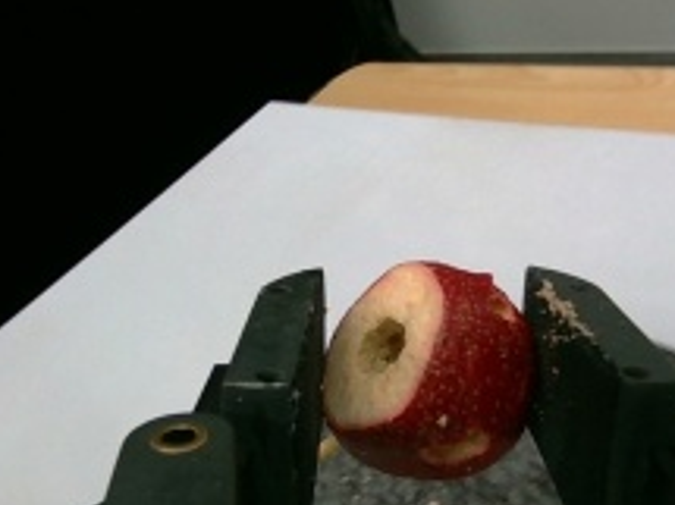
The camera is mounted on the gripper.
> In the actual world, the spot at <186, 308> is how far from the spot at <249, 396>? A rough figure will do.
Around 36 cm, point to point.
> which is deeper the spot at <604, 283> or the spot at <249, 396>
The more distant is the spot at <604, 283>.
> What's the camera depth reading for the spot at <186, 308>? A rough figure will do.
The camera is 42 cm from the spot at <186, 308>.
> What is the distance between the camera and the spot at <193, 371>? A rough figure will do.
37 cm.
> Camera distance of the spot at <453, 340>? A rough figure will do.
Looks like 9 cm.
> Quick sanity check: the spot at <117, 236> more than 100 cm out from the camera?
no
